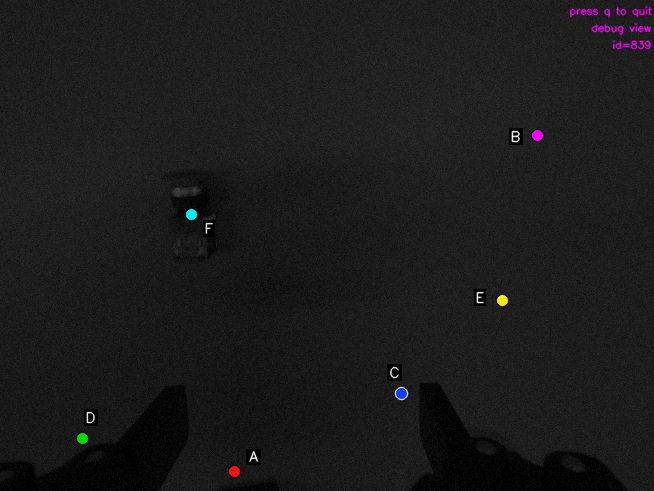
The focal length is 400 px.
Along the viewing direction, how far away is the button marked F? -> 14.0 in
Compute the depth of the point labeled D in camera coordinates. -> 17.8 in
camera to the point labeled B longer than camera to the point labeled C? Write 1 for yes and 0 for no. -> 0
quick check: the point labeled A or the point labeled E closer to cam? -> the point labeled E
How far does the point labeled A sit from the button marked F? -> 11.7 in
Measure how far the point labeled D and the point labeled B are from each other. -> 22.4 in
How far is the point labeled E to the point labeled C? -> 5.4 in
